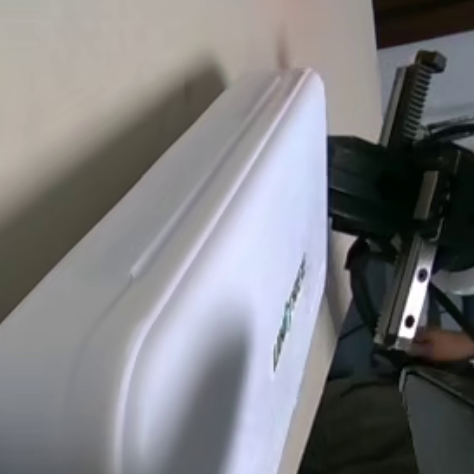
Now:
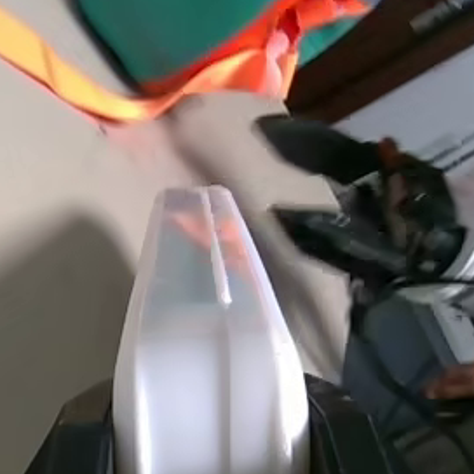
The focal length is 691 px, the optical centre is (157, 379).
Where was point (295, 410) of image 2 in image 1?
moved
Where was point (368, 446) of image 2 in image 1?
on the gripper
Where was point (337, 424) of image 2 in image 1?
on the gripper
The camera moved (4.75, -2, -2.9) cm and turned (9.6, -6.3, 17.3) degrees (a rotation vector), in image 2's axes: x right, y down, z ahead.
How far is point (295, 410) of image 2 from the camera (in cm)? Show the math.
In image 1: it moved, so can't triangulate
Estimated depth ≈ 10.0 cm
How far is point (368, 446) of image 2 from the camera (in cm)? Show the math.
In image 1: it moves with the camera, so can't triangulate
Estimated depth ≈ 9.7 cm
